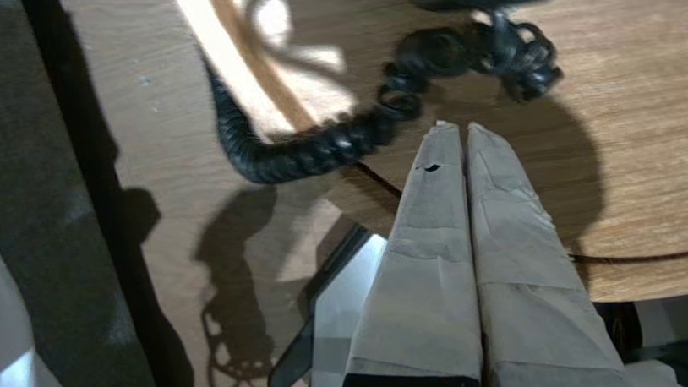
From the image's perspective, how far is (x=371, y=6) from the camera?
0.197 meters

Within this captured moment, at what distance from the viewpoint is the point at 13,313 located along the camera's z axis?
53.6 cm

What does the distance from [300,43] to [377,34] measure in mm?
29

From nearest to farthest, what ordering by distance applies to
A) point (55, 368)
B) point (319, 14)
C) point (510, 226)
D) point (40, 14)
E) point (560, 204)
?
1. point (510, 226)
2. point (319, 14)
3. point (560, 204)
4. point (55, 368)
5. point (40, 14)

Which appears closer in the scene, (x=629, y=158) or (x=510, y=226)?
(x=510, y=226)

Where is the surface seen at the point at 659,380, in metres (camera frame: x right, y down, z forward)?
(0.254, 0.151, 0.411)

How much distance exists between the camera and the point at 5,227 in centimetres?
56.8

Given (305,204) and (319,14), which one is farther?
(305,204)

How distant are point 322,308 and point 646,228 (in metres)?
0.460

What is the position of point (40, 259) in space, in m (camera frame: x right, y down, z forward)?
(-0.316, 0.069, 0.615)

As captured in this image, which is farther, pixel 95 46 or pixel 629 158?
pixel 95 46

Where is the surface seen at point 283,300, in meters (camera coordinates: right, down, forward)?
(-0.095, 0.175, 0.921)

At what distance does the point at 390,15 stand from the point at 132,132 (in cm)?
69.7

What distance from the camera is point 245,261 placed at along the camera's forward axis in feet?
2.931

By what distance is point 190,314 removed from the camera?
92.6cm

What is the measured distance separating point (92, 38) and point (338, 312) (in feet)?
1.650

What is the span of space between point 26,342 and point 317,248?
43.0 cm

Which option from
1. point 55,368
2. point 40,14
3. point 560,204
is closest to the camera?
point 560,204

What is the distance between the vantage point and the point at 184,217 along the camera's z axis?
86.7 centimetres

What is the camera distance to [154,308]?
0.907m

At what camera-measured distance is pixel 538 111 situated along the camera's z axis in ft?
0.698

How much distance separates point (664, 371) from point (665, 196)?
11.35 inches

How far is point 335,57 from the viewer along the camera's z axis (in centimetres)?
20.5
